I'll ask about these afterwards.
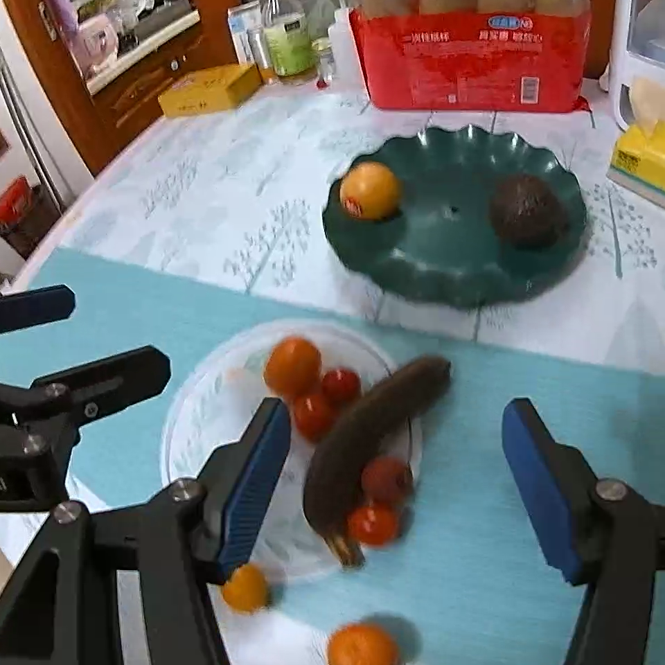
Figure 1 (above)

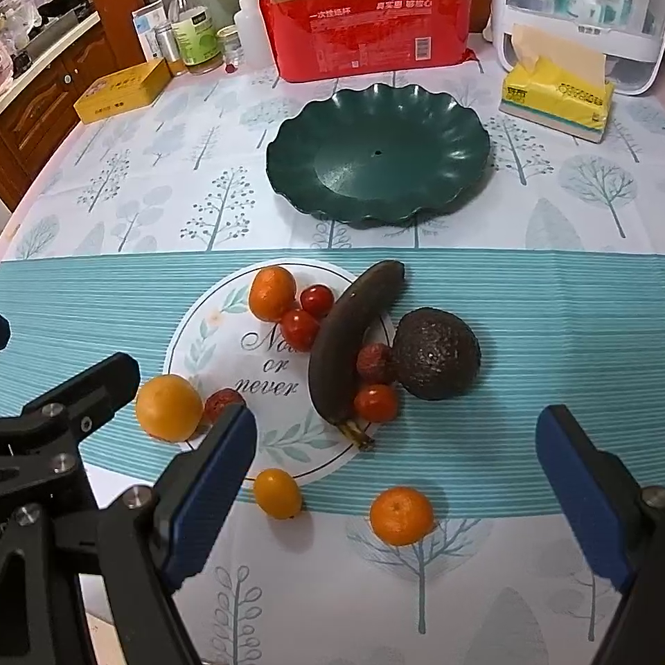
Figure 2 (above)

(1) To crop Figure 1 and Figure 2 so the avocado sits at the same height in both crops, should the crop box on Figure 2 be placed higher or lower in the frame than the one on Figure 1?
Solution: lower
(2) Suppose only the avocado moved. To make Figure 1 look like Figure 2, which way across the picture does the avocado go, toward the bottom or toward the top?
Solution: toward the bottom
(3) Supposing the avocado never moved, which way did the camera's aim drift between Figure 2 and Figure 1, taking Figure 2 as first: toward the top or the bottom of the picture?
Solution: the bottom
